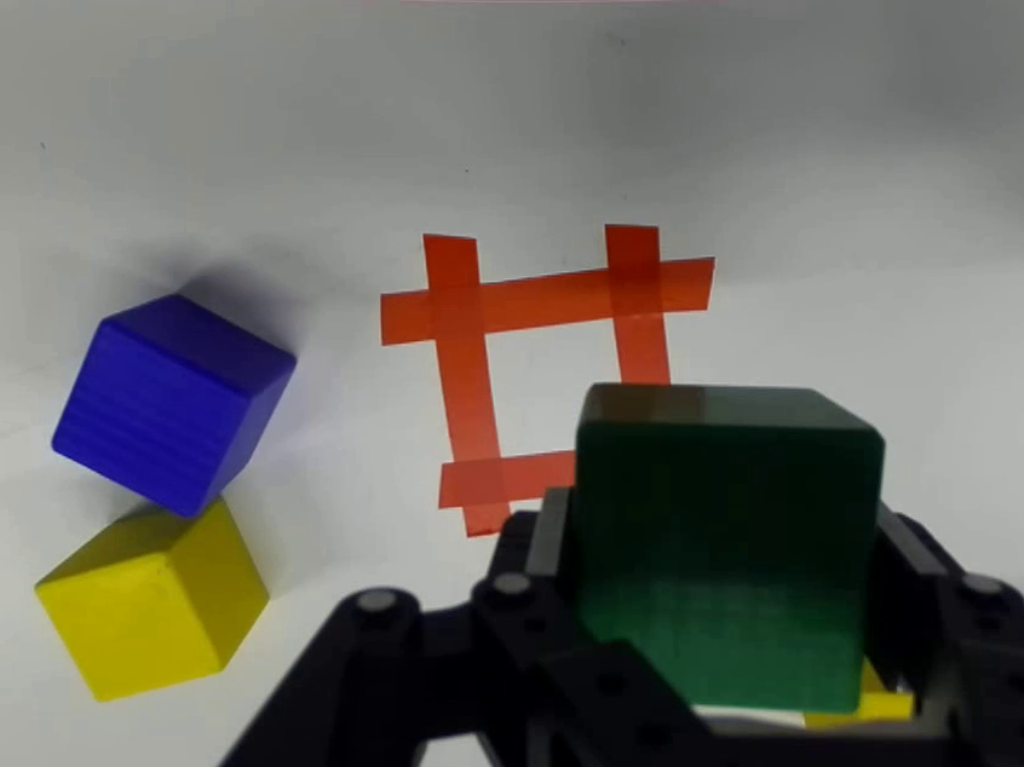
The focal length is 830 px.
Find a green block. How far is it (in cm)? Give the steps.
Position in the image: (735, 567)
Edges: (568, 529), (870, 560)
Apparent size = √((870 - 568)² + (560 - 529)²) = 304 px
True size ≈ 5.2 cm
Distance from the camera = focal length × true size / apparent size = 830 × 5.2 / 304 = 14.2 cm
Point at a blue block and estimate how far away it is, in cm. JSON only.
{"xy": [166, 405], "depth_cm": 25.8}
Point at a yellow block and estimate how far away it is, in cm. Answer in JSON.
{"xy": [143, 612], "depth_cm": 28.2}
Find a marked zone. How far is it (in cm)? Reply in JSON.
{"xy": [546, 299], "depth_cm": 29.6}
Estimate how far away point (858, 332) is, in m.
0.297
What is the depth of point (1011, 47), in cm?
26.7
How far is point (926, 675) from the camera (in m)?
0.120
